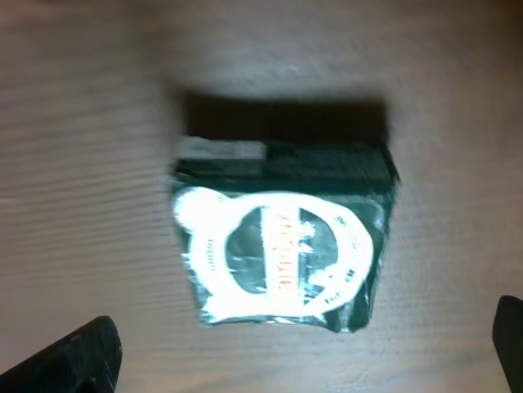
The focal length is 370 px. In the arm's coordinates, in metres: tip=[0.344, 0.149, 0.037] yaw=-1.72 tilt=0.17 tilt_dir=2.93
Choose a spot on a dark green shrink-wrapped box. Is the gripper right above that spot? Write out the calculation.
Dark green shrink-wrapped box: pixel (281, 205)
Where the gripper would land: (295, 282)
Offset right in the image ≈ -0.004 m
Offset up in the image ≈ 0.027 m
Image right, in the arm's axes = (cos(yaw), sin(yaw)) = (cos(-1.72), sin(-1.72)) = (-0.149, -0.989)
Image up, in the arm's axes = (-sin(yaw), cos(yaw)) = (0.989, -0.149)
Move = offset right · image right + offset up · image up = -0.004 · (-0.149, -0.989) + 0.027 · (0.989, -0.149) = (0.027, 0.000) m
Goal = tip + move = (0.344, 0.149) + (0.027, 0.000) = (0.371, 0.149) m
Length of the move = √(0.027² + 0.000²) = 0.027 m
Lined up (within 0.02 m)? 0.027 ≥ 0.02, so no
